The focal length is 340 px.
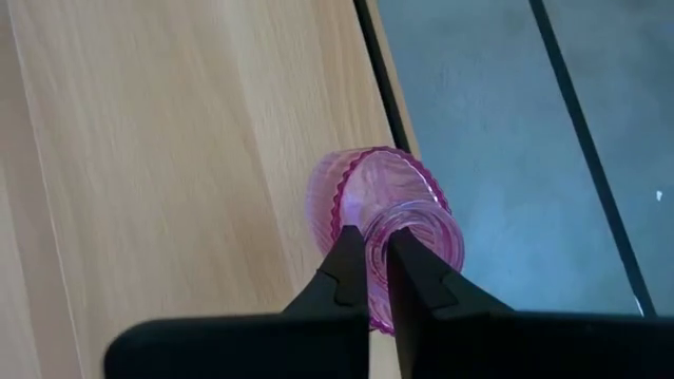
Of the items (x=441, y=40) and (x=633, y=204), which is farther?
(x=633, y=204)

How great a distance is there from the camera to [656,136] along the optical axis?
1.440m

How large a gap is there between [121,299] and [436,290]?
0.174m

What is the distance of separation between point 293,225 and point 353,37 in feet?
0.431

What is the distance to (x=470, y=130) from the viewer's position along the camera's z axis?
1.235 m

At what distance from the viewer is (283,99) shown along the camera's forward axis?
0.699 ft

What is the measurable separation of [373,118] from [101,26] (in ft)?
0.550

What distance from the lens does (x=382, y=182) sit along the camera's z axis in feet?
0.424

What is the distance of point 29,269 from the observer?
20.3 cm

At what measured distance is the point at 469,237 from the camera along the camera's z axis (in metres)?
1.175

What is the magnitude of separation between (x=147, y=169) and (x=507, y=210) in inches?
49.65

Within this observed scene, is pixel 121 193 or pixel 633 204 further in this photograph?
pixel 633 204

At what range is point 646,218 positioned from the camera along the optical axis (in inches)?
53.99

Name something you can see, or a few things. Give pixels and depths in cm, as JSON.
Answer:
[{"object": "pink vase", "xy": [364, 200], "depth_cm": 12.5}, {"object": "light-wood board", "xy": [158, 157], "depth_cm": 19.2}]

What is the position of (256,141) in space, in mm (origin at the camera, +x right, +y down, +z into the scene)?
(-48, -28, 205)

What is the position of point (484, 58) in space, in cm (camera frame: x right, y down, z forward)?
(55.7, -49.3, 129.5)

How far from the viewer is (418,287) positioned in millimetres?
68

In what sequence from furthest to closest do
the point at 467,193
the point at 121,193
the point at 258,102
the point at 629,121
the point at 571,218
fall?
the point at 629,121 > the point at 571,218 > the point at 467,193 > the point at 258,102 > the point at 121,193
